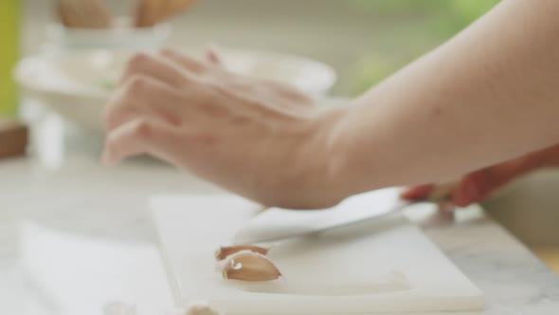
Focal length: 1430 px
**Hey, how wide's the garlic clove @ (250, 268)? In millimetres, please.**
About 16 millimetres.

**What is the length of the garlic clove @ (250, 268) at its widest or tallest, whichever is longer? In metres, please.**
About 0.030 metres.

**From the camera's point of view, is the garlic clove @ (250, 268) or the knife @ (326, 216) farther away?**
The knife.

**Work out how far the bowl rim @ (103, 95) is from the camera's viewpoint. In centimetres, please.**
About 107.6 centimetres.

